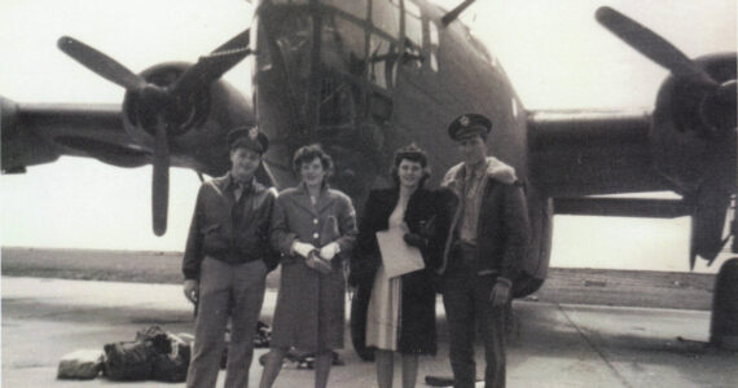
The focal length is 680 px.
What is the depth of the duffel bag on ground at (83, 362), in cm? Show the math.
Opposite edges: (58, 364), (102, 364)
True span ~ 36.1 cm
Span in the image = 102 - 58 = 44 px
Depth = focal length * true span / span in the image = 680 * 36.1 / 44 = 557.9 cm
